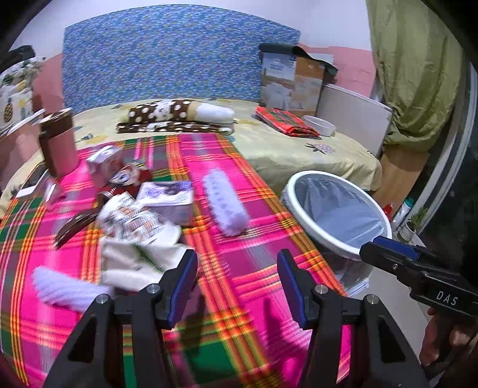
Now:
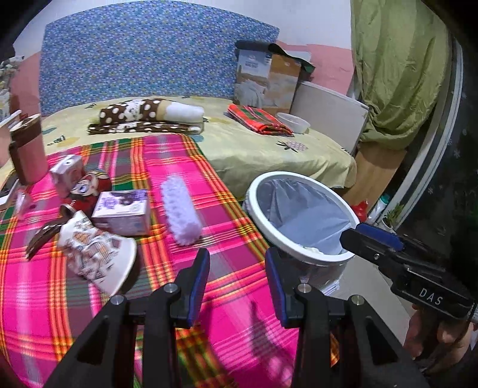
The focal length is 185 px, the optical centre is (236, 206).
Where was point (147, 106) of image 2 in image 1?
[177, 107]
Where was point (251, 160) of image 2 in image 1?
[281, 160]
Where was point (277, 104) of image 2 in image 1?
[303, 107]
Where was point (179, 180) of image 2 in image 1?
[222, 174]
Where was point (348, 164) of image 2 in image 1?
[373, 167]
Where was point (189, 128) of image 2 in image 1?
[219, 129]
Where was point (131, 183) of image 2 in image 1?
[170, 176]
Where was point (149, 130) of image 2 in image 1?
[180, 130]
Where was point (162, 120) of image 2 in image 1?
[193, 121]
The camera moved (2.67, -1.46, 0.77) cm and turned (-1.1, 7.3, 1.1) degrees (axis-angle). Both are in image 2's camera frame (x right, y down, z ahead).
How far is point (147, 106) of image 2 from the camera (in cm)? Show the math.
In image 1: (177, 107)
Lens distortion: too large to triangulate
Depth ≈ 59.1 cm
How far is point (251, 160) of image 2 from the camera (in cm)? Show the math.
In image 1: (281, 160)
Lens distortion: small
Corrected for the turn = (281, 160) rotated by (1.1, -7.3, -1.1) degrees = (256, 157)
Disparity in x = 256 − 251 = 5 px, too small to triangulate
Depth ≈ 63.6 cm
